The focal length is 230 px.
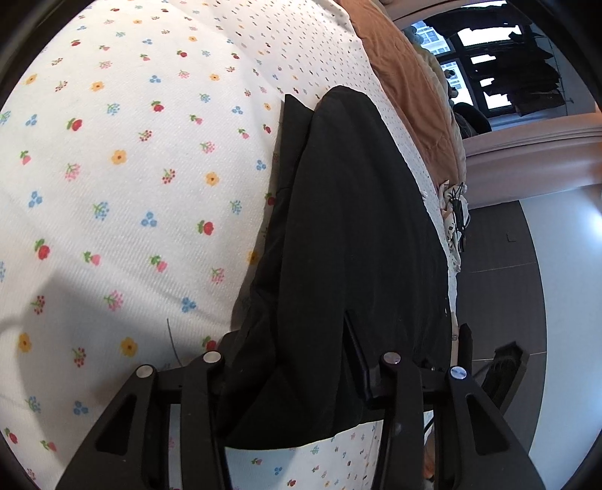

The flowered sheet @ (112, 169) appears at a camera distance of seven centimetres.
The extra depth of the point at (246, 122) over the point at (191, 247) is three centimetres.
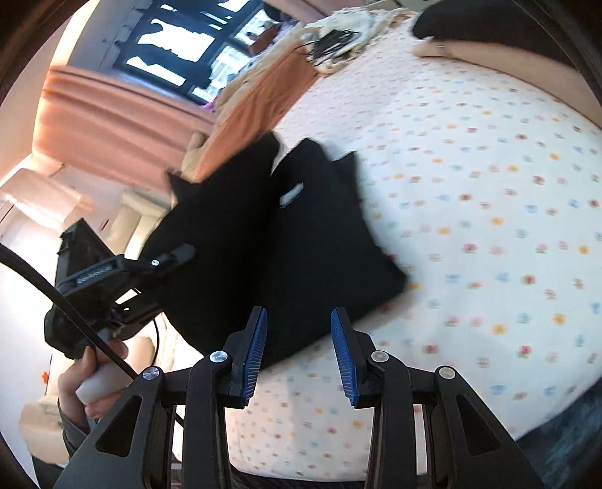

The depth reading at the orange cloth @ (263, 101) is seventy-four centimetres.
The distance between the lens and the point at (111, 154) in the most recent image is one hundred thirty centimetres.
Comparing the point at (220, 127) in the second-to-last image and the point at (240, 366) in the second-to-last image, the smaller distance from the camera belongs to the point at (240, 366) in the second-to-last image.
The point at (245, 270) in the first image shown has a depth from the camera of twelve centimetres.
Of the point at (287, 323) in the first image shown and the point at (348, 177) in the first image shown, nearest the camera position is the point at (287, 323) in the first image shown.
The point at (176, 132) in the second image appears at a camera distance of one hundred thirty-six centimetres.
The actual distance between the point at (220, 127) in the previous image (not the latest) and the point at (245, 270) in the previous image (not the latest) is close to nine centimetres.
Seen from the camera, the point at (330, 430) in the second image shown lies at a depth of fourteen centimetres.
